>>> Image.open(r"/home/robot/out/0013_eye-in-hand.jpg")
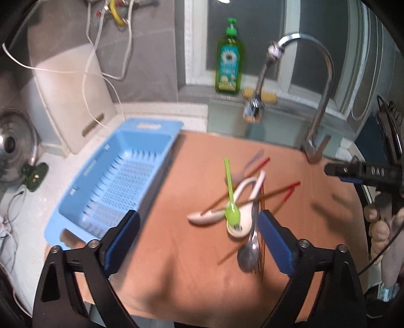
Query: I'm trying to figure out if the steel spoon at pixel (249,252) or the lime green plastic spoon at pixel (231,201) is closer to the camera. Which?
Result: Comparing the steel spoon at pixel (249,252) and the lime green plastic spoon at pixel (231,201), the smaller distance from the camera belongs to the steel spoon.
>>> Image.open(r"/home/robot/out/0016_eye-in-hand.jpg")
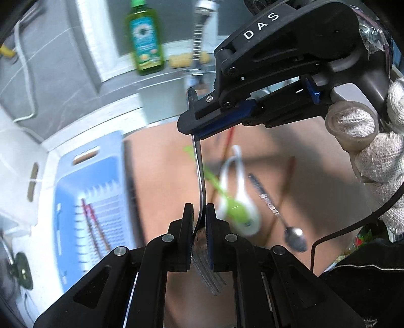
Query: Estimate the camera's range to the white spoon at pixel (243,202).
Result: Relative to the camera, the white spoon at pixel (243,202) sits at a depth of 9.4 in.
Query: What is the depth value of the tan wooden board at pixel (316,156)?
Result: The range from the camera to the tan wooden board at pixel (316,156) is 10.2 in.
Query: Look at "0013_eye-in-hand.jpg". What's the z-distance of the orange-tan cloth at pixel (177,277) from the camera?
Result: The orange-tan cloth at pixel (177,277) appears at a camera distance of 7.7 in.
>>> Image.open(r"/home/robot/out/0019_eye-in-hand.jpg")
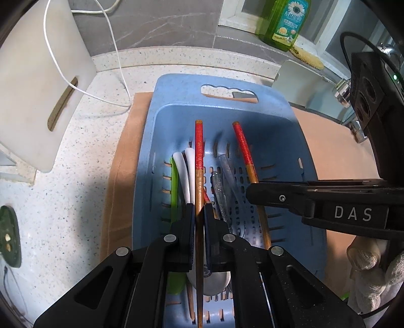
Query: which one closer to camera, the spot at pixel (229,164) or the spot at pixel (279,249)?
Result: In the comparison between the spot at pixel (229,164) and the spot at pixel (279,249), the closer to the camera is the spot at pixel (279,249).
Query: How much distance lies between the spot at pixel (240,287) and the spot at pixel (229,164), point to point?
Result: Measured in 3D, the distance from the spot at pixel (240,287) to the spot at pixel (229,164) is 6.7 in.
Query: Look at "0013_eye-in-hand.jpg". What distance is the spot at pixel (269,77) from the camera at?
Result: The camera depth at the spot at pixel (269,77) is 19.8 in.
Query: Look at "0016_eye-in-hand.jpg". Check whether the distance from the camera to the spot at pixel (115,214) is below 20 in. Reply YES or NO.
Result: YES
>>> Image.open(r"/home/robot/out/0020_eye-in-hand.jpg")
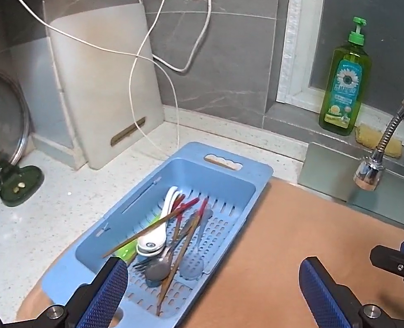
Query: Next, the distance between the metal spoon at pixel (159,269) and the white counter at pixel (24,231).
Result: The Euclidean distance from the metal spoon at pixel (159,269) to the white counter at pixel (24,231) measures 12.5 in.
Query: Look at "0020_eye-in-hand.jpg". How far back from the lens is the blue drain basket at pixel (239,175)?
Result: Relative to the camera, the blue drain basket at pixel (239,175) sits at a depth of 16.9 in.
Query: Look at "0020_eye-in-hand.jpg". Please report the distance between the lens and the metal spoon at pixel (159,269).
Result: The picture puts the metal spoon at pixel (159,269) at a depth of 13.6 in.
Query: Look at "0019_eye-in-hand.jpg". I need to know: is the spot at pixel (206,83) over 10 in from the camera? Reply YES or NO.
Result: NO
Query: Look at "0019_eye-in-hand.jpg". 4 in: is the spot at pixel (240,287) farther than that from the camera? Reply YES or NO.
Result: NO
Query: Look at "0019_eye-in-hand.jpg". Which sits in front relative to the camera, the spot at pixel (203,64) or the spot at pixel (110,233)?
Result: From the camera's viewpoint, the closer of the spot at pixel (203,64) and the spot at pixel (110,233) is the spot at pixel (110,233).
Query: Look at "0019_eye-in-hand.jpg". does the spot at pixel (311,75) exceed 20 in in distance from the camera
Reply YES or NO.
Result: NO
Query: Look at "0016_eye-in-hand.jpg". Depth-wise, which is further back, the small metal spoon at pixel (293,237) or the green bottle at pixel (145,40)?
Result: As for the small metal spoon at pixel (293,237) and the green bottle at pixel (145,40), the farther away is the green bottle.
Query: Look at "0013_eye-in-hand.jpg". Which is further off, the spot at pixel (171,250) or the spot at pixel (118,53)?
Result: Of the spot at pixel (171,250) and the spot at pixel (118,53), the camera is farther from the spot at pixel (118,53).
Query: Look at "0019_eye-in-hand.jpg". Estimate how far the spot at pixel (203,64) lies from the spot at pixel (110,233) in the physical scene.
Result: The distance of the spot at pixel (110,233) from the spot at pixel (203,64) is about 14.9 in.
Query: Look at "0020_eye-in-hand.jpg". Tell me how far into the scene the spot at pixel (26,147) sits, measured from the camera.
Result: Measured from the camera, the spot at pixel (26,147) is 24.0 in away.
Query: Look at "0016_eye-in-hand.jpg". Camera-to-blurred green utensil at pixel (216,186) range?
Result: The distance between the lens and the blurred green utensil at pixel (216,186) is 10.1 in.
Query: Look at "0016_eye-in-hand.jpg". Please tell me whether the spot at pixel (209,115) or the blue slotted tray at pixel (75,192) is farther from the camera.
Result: Of the spot at pixel (209,115) and the blue slotted tray at pixel (75,192), the more remote from the camera is the blue slotted tray at pixel (75,192).
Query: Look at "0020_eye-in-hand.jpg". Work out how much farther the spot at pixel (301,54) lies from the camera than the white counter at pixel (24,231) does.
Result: Compared with the white counter at pixel (24,231), the spot at pixel (301,54) is farther from the lens by 6.4 in.
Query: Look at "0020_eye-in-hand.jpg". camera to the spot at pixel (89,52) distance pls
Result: The range from the camera to the spot at pixel (89,52) is 18.3 in.
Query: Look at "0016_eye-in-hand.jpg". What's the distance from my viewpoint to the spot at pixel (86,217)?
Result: Seen from the camera, the spot at pixel (86,217) lies at a depth of 9.2 in.
